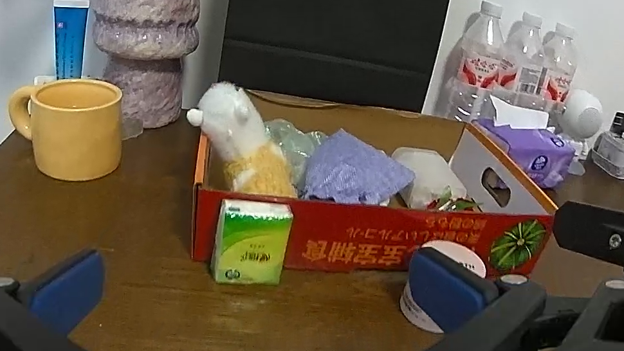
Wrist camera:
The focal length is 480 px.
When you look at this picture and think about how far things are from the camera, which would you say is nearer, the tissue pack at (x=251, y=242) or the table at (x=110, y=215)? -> The tissue pack
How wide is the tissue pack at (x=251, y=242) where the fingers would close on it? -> 5.3 centimetres
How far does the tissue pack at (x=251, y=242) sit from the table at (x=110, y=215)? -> 15.0 centimetres
